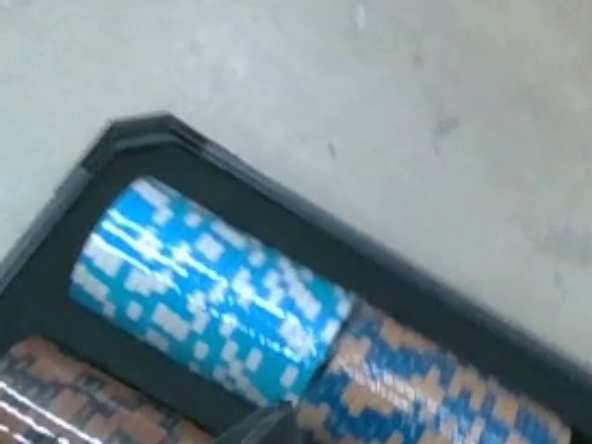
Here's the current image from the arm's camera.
How far does the surface at (584, 388) lie from the point of view of this shot? 10.4 inches
How far away does the surface at (265, 115) sit from the point where this was shot? 13.4 inches
In this picture, how far from the camera is the surface at (402, 107)? 13.5 inches
Say how far the surface at (512, 170) is from the surface at (142, 196). 5.6 inches
How much farther away does the surface at (76, 61) sit than the surface at (142, 196)? 3.2 inches
Could you estimate how far the surface at (137, 347) is from the camera? 10.4 inches
I'd like to know the distance between the surface at (584, 388) and the surface at (137, 347). 4.9 inches
